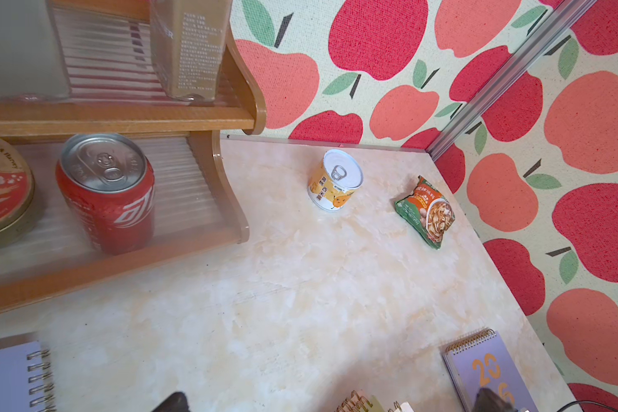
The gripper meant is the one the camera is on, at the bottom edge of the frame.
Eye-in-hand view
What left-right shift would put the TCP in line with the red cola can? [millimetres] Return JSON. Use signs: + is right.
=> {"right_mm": -169}
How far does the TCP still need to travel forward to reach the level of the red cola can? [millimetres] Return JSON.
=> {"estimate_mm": 151}
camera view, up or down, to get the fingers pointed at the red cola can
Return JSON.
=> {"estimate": "up"}
